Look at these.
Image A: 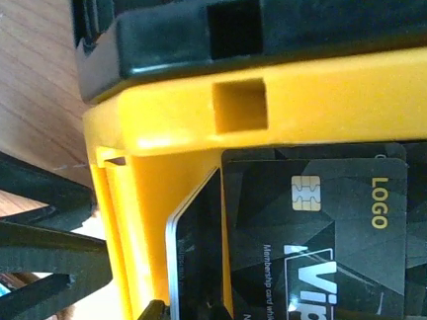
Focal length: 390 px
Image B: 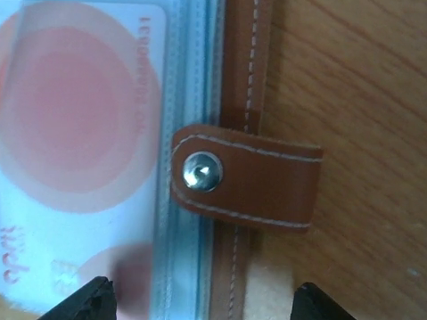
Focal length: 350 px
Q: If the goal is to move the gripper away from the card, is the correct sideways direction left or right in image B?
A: right
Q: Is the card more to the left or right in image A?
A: right
